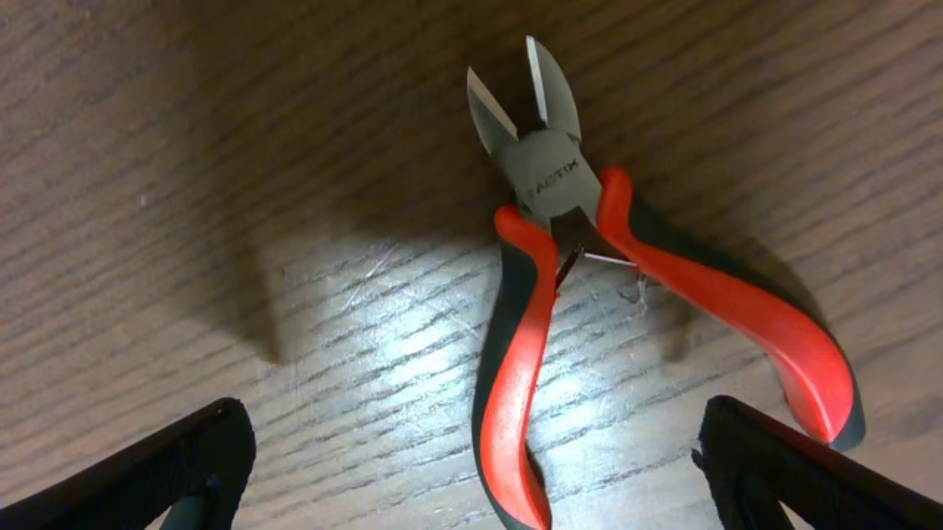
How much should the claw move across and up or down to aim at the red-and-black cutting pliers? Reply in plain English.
Move 0.013 m to the right and 0.053 m up to align with the red-and-black cutting pliers.

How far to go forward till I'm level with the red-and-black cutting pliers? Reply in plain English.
0.010 m along the approach axis.

